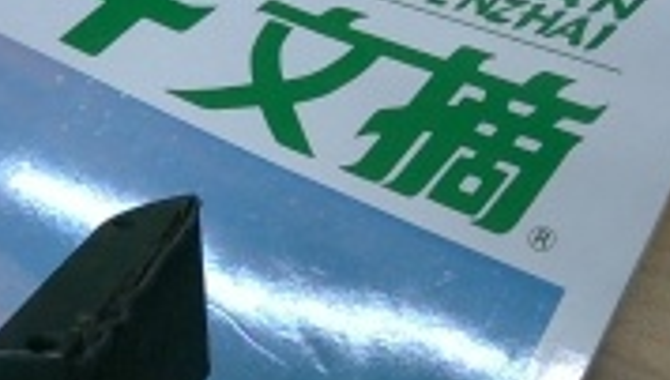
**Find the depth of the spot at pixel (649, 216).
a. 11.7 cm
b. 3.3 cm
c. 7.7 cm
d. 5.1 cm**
a

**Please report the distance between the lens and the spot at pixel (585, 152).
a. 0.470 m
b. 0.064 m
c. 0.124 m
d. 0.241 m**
c

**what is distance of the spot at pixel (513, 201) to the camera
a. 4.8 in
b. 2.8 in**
a

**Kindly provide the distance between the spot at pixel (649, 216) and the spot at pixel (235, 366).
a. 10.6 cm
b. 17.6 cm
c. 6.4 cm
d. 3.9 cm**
c

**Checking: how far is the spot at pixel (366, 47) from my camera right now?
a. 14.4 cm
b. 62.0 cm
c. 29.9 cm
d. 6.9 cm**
a

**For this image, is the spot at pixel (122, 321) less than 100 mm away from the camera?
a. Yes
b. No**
a

